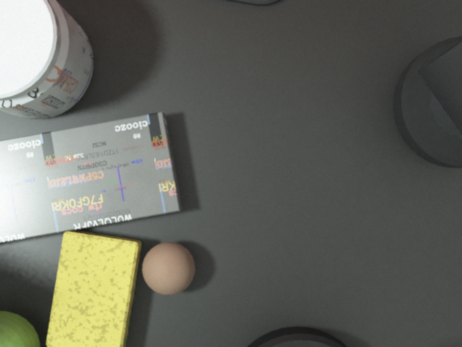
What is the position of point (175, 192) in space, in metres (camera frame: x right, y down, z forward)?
(-0.042, 0.014, 0.530)

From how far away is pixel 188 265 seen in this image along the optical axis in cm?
52.3

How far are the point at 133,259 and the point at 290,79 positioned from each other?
0.611ft

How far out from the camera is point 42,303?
554mm

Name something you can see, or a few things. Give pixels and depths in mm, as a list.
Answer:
- ball [168,268]: 515 mm

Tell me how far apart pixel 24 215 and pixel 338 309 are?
25.3 cm

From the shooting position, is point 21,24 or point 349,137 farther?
point 349,137

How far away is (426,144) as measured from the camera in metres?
0.522

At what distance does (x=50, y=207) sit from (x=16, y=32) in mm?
141

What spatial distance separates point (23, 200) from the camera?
530 millimetres

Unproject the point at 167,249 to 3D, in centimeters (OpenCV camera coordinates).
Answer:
(-4.7, 5.7, 52.2)

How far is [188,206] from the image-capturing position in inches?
21.88

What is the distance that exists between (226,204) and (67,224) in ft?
0.403

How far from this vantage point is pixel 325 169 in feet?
1.825

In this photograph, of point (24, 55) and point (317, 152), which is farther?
point (317, 152)

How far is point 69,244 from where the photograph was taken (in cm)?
52.6

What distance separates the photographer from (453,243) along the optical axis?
555 mm
